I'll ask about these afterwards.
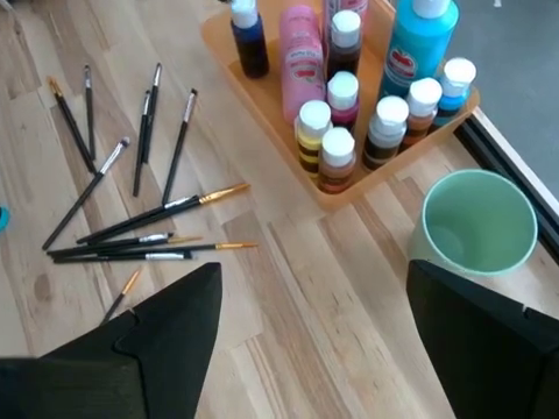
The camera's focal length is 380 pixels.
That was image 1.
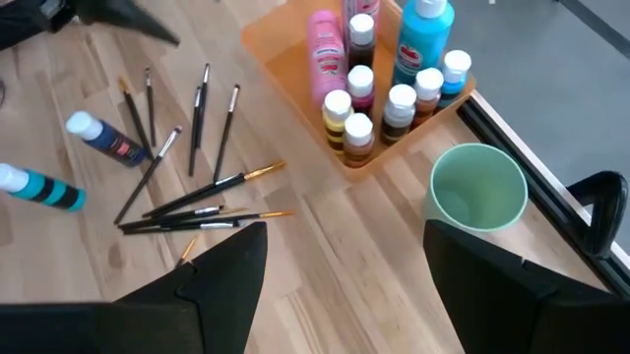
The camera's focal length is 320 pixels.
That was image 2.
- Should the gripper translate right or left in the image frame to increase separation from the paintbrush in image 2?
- right
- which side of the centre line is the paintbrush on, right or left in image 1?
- left
